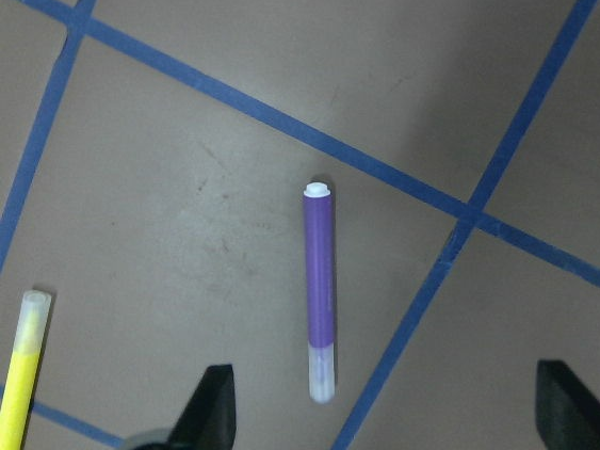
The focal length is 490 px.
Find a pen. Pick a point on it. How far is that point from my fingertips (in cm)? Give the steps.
Where the fingertips would meet: at (382, 373), depth ≈ 16.0 cm
Pen: at (318, 291), depth ≈ 28.9 cm
Ahead = object depth - fingertip depth = 28.9 - 16.0 = 12.9 cm
Right of the fingertips ≈ -2.7 cm
Down from the fingertips ≈ -0.2 cm
Distance = sqrt(ahead^2 + right^2 + down^2) = sqrt(12.9^2 + (-2.7)^2 + (-0.2)^2) = 13.2 cm
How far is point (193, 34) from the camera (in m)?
0.268
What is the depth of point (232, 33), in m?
0.268
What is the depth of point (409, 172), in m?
0.283
